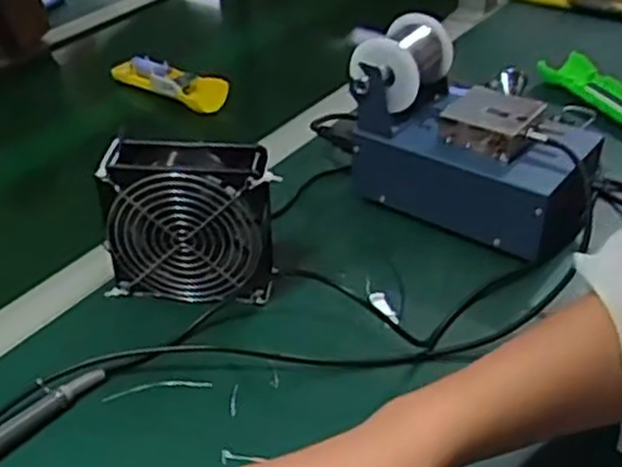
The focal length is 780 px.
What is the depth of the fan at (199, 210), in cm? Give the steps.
Endpoints: (95, 178), (281, 178)
Physical span ≈ 14.1 cm
Span in the image = 281 - 95 = 186 px
Distance = focal length * physical span / span in the image = 780 * 14.1 / 186 = 59.1 cm
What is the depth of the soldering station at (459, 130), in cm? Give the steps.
Endpoints: (348, 70), (599, 167)
Physical span ≈ 23.0 cm
Span in the image = sqrt((599 - 348)^2 + (167 - 70)^2) = 269 px
Distance = focal length * physical span / span in the image = 780 * 23.0 / 269 = 66.7 cm
